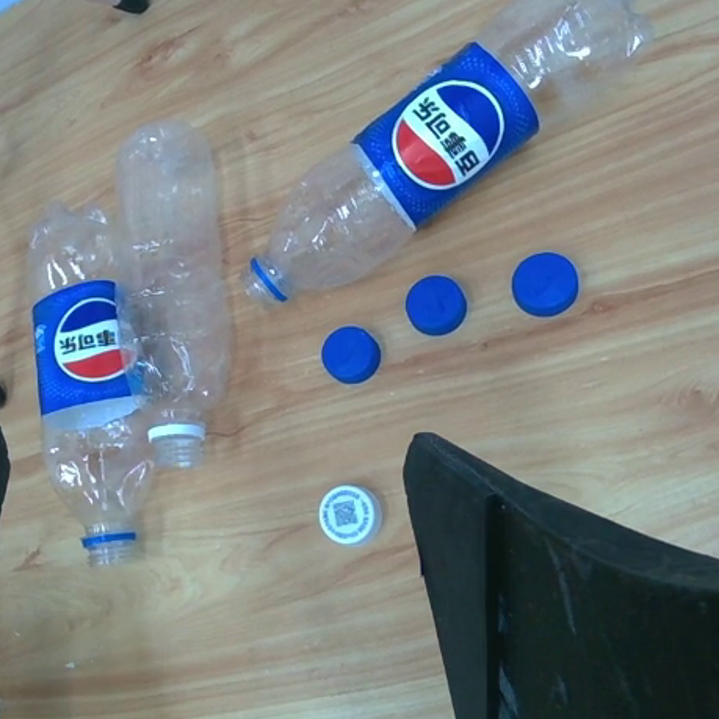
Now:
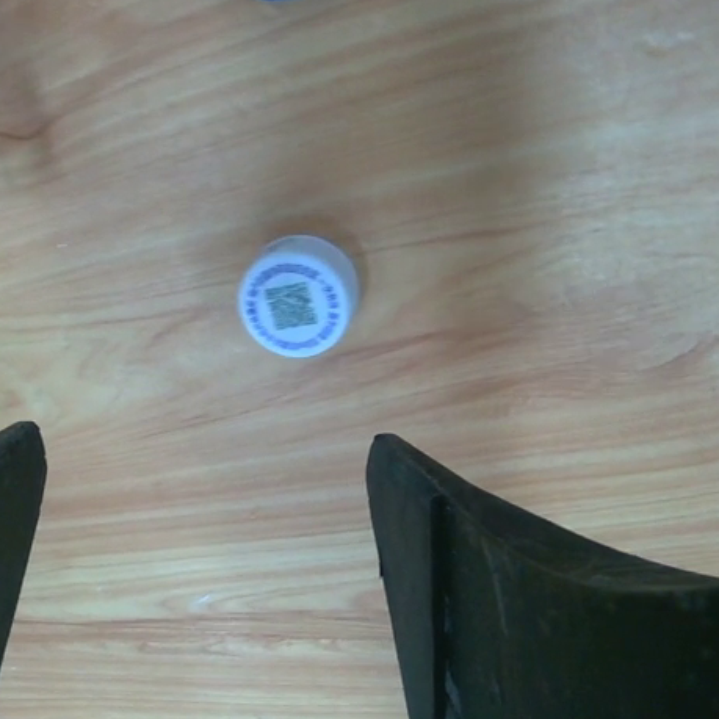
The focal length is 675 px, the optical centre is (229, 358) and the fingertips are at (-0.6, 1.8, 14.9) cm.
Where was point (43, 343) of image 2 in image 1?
[205, 547]
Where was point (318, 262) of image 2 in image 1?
[360, 491]
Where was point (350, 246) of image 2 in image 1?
[377, 492]
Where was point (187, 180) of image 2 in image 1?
[301, 458]
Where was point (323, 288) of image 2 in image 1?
[362, 503]
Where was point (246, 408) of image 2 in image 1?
[316, 590]
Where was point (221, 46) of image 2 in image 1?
[327, 400]
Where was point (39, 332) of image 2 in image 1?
[206, 540]
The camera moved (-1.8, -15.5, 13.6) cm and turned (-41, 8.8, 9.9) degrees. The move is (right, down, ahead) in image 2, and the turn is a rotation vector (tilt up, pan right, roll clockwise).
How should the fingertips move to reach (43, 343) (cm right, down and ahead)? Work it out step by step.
Same point in image 1: (205, 547)
Lens distortion: small
Corrected for the turn = (205, 547) rotated by (41, -8.8, -9.9) degrees = (81, 51)
Shift in y = 51 − 343 = -292 px
Pixels from centre = 51 − 358 = -307 px
Depth = (focal length × move down − pixels from centre × move ahead) / shift = (675 × (-15.5) − (-307) × 13.6) / (-292) = (-10462.5 − (-4175.2)) / (-292) = -6287.3 / (-292) = 21.5 cm
Right of the camera = (x − centre x) × depth / focal length = (43 − 229) × 21.5 / 675 = -5.9 cm
Down from the camera = (y − centre y) × depth / focal length = (343 − 358) × 21.5 / 675 = -0.5 cm
From the fingertips = (right, down, depth) − fingertips = (-5.9, -0.5, 21.5) − (-0.6, 1.8, 14.9) = (-5.3, -2.3, 6.6) cm
Would closing now pinch that exact spot? no
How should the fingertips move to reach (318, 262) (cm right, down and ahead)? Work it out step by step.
Same point in image 1: (360, 491)
Lens distortion: small
Corrected for the turn = (360, 491) rotated by (41, -8.8, -9.9) degrees = (238, -45)
Shift in y = -45 − 262 = -307 px
Pixels from centre = -45 − 358 = -403 px
Depth = (focal length × move down − pixels from centre × move ahead) / shift = (675 × (-15.5) − (-403) × 13.6) / (-307) = (-10462.5 − (-5480.8)) / (-307) = -4981.7 / (-307) = 16.2 cm
Right of the camera = (x − centre x) × depth / focal length = (318 − 229) × 16.2 / 675 = 2.1 cm
Down from the camera = (y − centre y) × depth / focal length = (262 − 358) × 16.2 / 675 = -2.3 cm
From the fingertips = (right, down, depth) − fingertips = (2.1, -2.3, 16.2) − (-0.6, 1.8, 14.9) = (2.7, -4.1, 1.3) cm
Would closing now pinch that exact spot? no
